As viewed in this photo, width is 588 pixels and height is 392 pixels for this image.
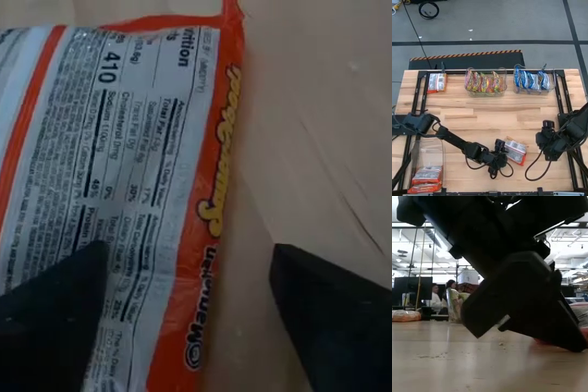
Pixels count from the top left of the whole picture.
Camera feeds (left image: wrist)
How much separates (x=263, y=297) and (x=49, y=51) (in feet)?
0.341

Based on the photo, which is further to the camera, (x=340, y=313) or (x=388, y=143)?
(x=388, y=143)

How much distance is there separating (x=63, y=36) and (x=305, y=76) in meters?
0.083

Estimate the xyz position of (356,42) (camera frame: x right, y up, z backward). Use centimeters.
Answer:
(5.3, 5.1, -12.2)

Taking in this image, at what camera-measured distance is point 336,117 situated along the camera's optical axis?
0.115 metres

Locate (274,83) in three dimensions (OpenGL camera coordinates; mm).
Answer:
(27, 39, -125)

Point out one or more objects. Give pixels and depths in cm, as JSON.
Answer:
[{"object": "red-orange packet", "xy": [84, 163], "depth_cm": 10.3}]

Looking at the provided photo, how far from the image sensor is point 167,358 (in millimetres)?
98

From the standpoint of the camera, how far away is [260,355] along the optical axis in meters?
0.098

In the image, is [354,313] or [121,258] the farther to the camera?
[121,258]

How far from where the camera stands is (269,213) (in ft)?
0.362

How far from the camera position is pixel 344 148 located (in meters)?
0.111

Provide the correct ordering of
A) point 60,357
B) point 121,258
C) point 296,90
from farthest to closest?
point 296,90 > point 121,258 > point 60,357

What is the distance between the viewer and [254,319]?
0.101 m

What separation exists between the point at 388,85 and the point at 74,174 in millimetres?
100

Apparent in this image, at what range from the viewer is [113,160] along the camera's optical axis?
0.340 ft

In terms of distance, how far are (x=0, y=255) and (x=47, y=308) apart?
0.047 meters

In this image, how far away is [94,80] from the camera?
11.0 cm
